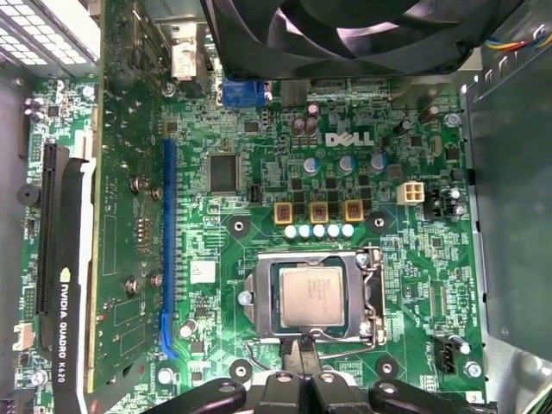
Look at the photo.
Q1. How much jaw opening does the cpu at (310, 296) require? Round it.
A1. ~3 centimetres

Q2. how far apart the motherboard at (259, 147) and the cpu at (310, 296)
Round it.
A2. ~8 centimetres

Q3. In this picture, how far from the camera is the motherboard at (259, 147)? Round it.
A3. ~19 centimetres

